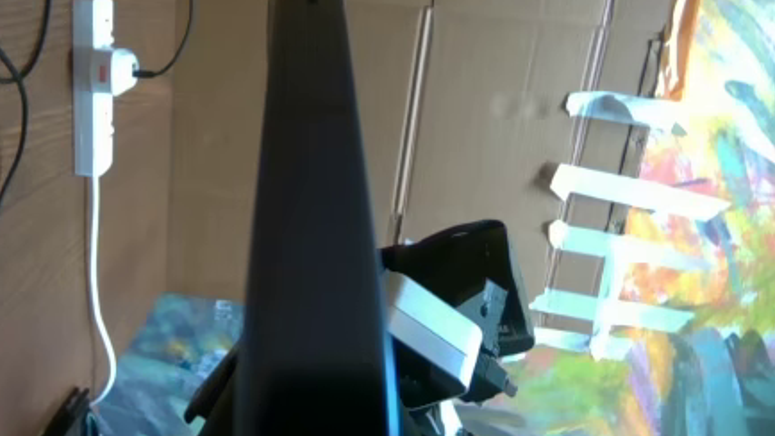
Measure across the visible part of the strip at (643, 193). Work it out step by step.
True size ~ 34.3 cm
Edge pixels: (553, 180), (728, 206)
Size in the image = sqrt((728 - 553)**2 + (206 - 180)**2) = 177 px
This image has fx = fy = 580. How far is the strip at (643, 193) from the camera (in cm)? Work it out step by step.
Distance = focal length * true size / size in the image = 580 * 34.3 / 177 = 112.4 cm
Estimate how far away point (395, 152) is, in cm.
106.7
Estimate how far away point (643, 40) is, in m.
1.001
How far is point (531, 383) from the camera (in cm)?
119.0
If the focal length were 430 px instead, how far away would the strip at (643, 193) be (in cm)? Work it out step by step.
Distance = focal length * true size / size in the image = 430 * 34.3 / 177 = 83.3 cm
